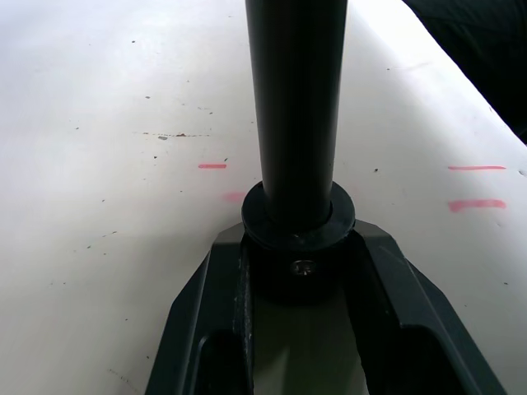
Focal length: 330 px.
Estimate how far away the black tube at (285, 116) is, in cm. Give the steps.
Physical size ≈ 1.5 cm
Endpoints: (257, 116), (337, 116)
Size in the image = 337 - 257 = 80 px
Depth = focal length · physical size / size in the image = 330 · 1.5 / 80 = 6.2 cm
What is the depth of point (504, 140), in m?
0.14
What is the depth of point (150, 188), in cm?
12.3
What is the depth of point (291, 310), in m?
0.09
